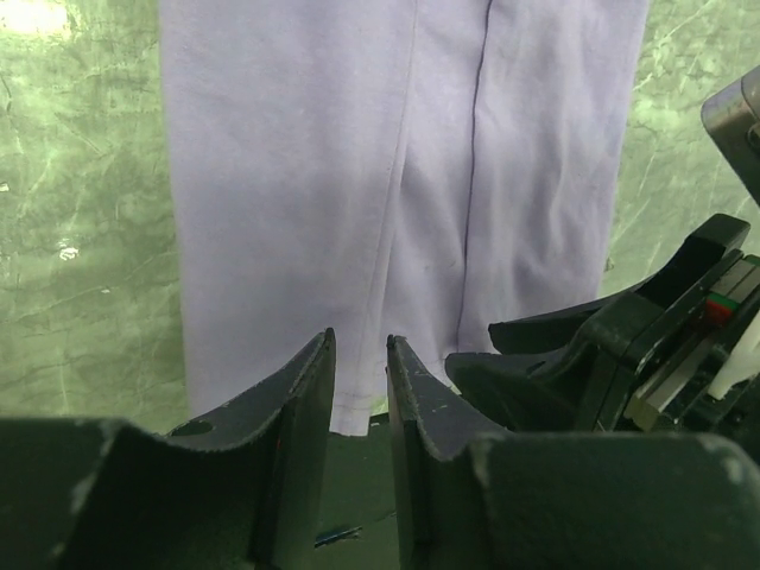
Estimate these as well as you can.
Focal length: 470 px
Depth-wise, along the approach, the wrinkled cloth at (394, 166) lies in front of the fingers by ten centimetres.
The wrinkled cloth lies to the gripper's right.
